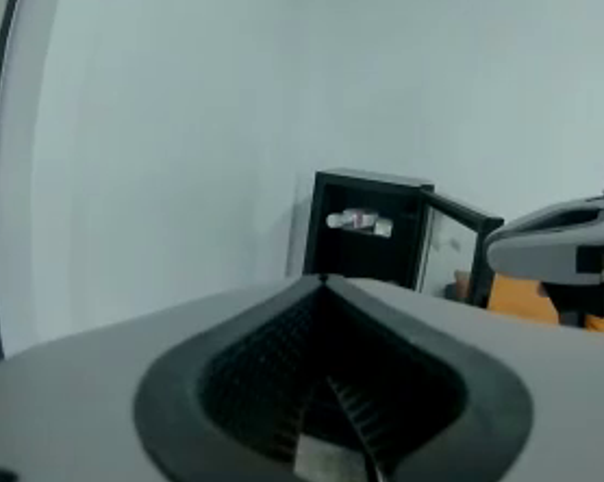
Who is nearer to the camera, the point at (24, 137) or the point at (105, 116)?
The point at (24, 137).
what depth is the point at (516, 37) at
Approximately 0.990m.
Check if the point at (420, 66) is closer to camera than the point at (129, 135). Write 1 for yes and 0 for no.
0
How far back from the lens is the point at (387, 155)?
Approximately 1.319m.
